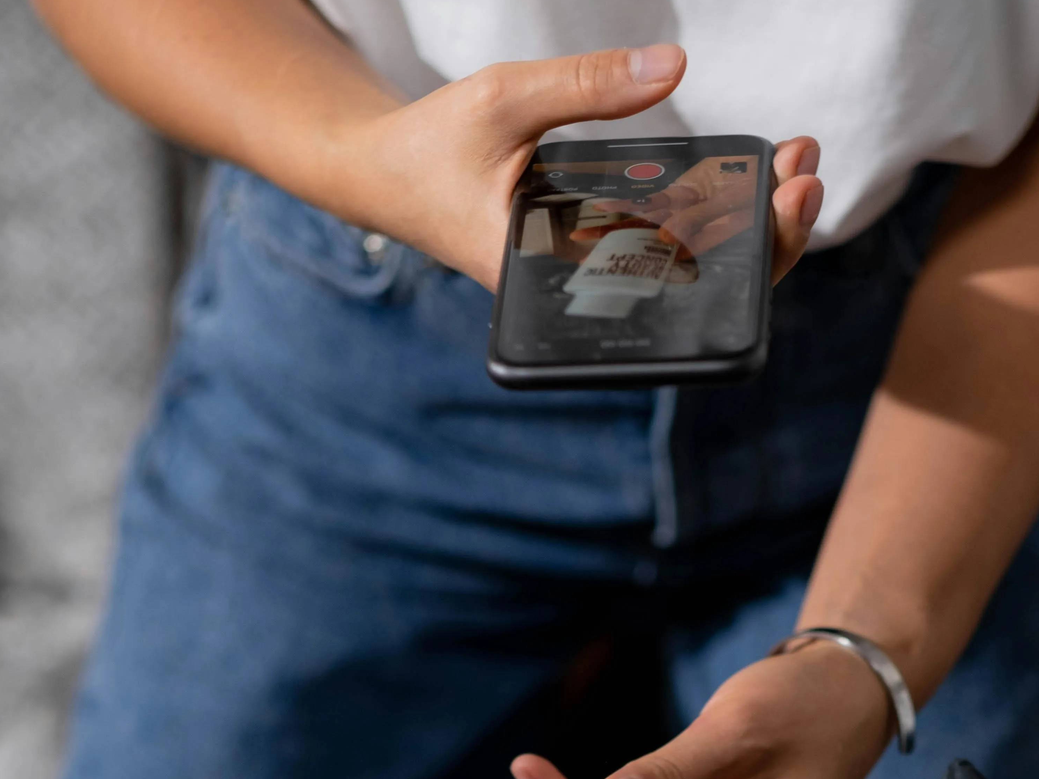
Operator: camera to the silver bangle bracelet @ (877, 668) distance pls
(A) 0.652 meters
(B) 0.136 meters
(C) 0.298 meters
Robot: (A)
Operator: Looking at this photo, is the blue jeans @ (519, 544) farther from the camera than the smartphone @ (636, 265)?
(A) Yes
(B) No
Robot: (A)
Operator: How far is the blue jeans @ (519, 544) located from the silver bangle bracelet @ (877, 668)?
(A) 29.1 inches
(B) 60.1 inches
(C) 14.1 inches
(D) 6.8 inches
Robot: (D)
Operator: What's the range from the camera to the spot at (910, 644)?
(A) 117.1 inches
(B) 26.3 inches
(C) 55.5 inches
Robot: (B)
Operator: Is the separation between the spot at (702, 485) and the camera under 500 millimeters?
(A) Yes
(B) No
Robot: (B)
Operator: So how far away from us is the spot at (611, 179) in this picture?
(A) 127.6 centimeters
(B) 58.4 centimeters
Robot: (B)
